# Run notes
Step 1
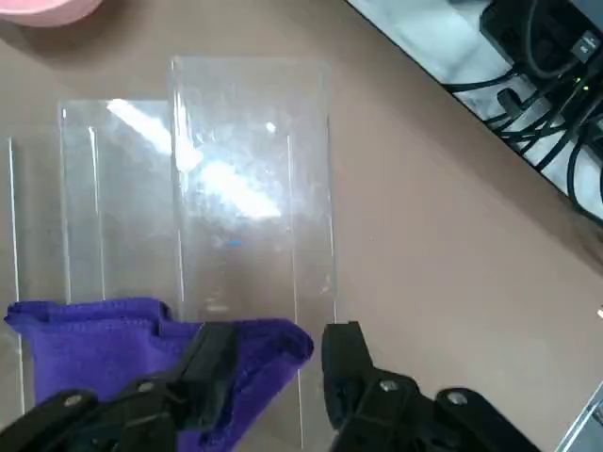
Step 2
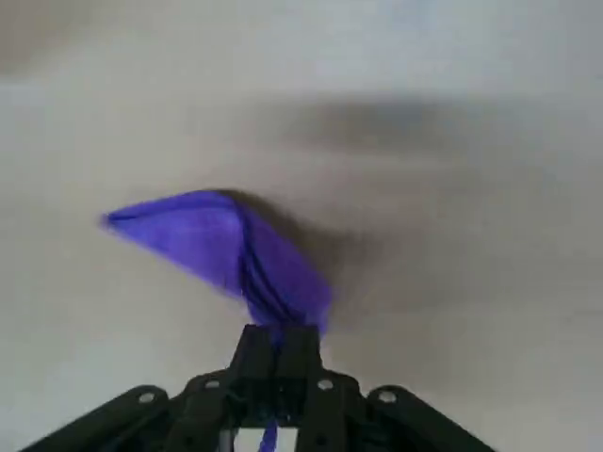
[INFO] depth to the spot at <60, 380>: 427mm
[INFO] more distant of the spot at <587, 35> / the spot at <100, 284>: The spot at <100, 284>
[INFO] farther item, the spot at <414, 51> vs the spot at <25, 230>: The spot at <25, 230>
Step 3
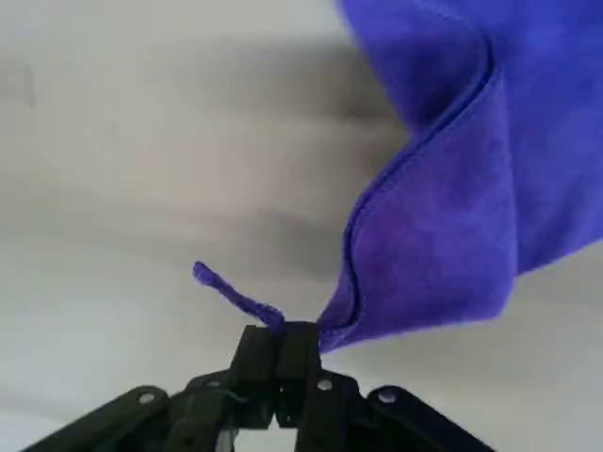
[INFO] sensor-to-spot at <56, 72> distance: 210mm
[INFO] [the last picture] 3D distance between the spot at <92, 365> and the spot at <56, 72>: 280mm
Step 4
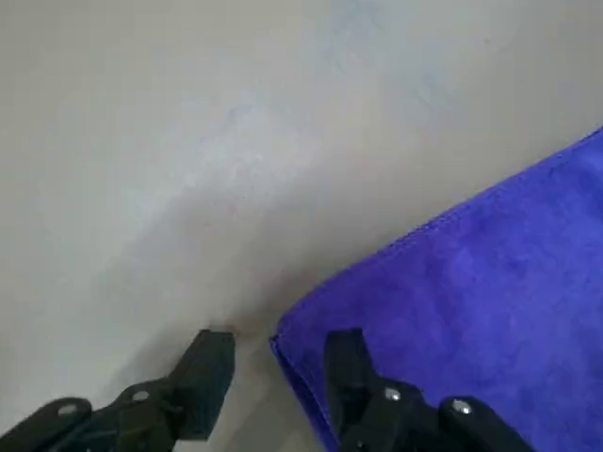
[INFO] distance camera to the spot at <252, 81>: 175mm
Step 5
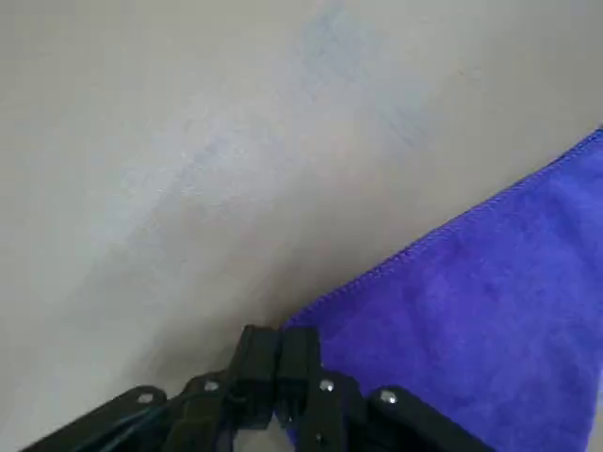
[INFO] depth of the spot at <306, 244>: 184mm
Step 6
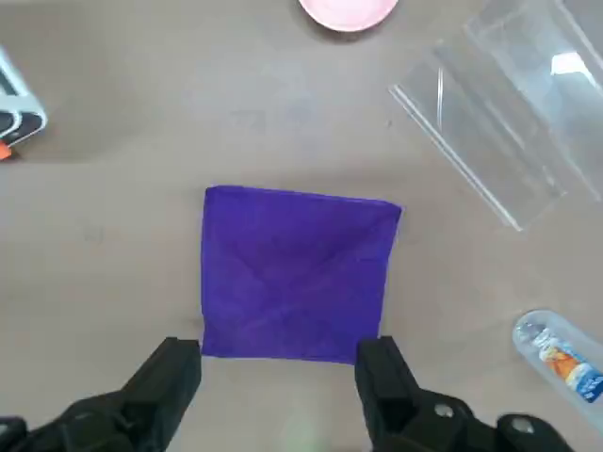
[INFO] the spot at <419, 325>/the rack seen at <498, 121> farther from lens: The spot at <419, 325>
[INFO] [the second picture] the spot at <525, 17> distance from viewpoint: 216mm
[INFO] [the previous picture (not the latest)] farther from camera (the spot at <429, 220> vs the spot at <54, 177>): The spot at <429, 220>
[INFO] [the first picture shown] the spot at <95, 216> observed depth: 309mm
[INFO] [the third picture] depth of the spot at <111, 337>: 331mm
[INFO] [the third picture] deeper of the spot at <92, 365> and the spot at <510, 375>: The spot at <92, 365>
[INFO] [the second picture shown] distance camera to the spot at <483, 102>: 238mm
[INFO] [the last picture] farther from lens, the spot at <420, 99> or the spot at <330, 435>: The spot at <330, 435>
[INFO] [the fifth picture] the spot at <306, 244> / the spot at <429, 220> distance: 68mm
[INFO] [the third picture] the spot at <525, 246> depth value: 213mm
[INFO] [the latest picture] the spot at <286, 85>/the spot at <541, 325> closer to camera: The spot at <286, 85>
